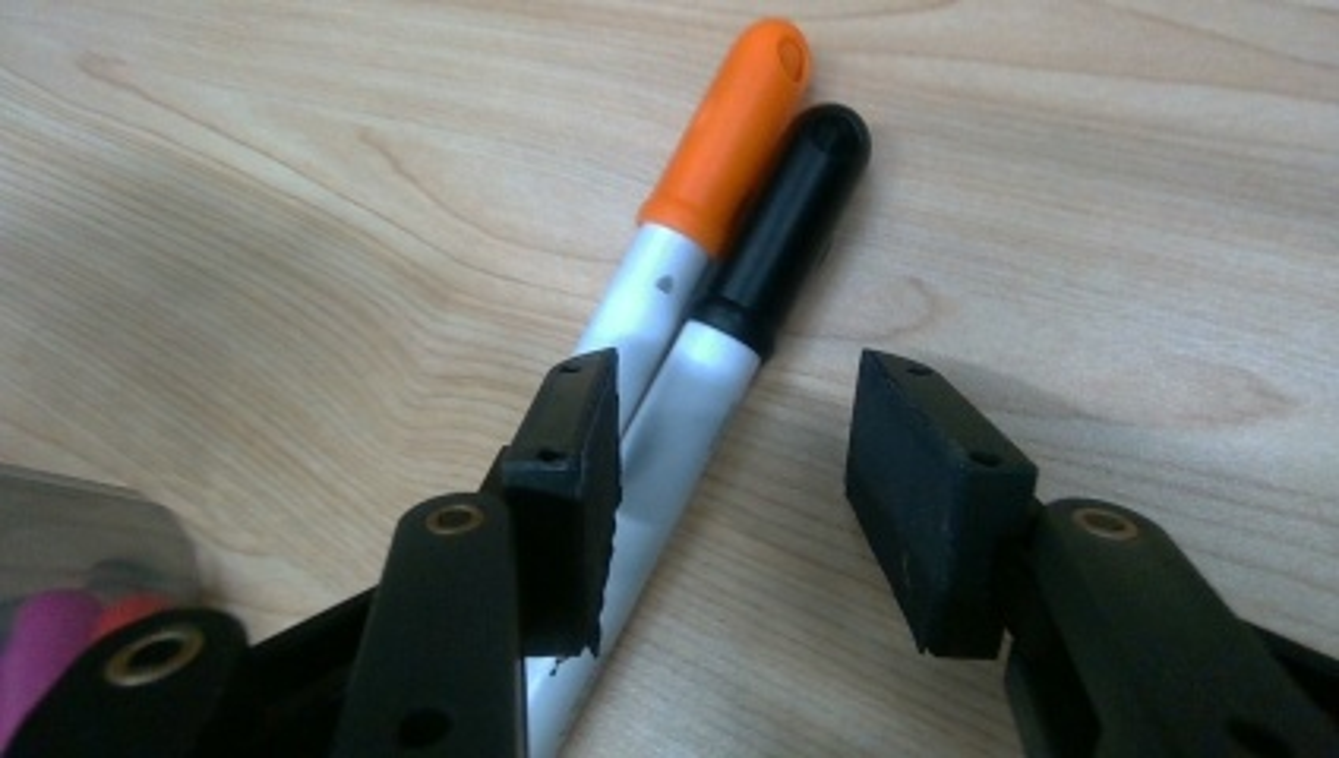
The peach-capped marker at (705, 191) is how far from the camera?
The range from the camera to the peach-capped marker at (705, 191) is 12.0 cm.
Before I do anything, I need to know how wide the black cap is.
The black cap measures 1.4 cm across.
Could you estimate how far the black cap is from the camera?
The depth of the black cap is 11.7 cm.
